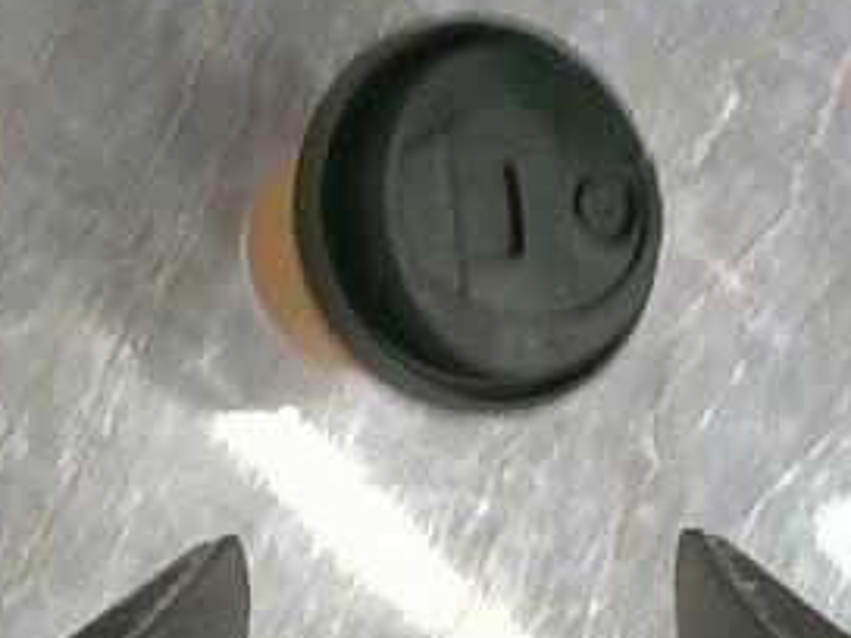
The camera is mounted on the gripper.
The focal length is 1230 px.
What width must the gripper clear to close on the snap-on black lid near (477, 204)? 8.2cm
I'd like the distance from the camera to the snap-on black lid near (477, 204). 26.0cm
